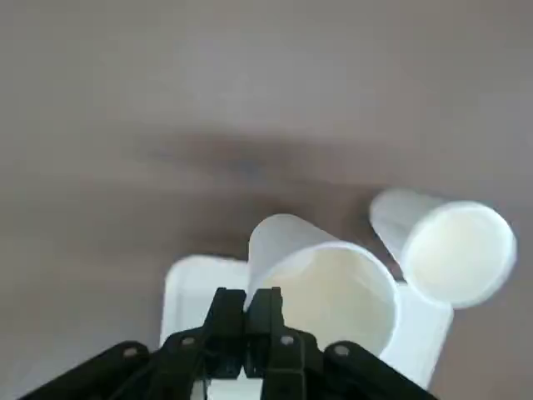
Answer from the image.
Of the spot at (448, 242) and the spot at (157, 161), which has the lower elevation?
spot at (157, 161)

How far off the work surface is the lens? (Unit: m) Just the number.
0.306

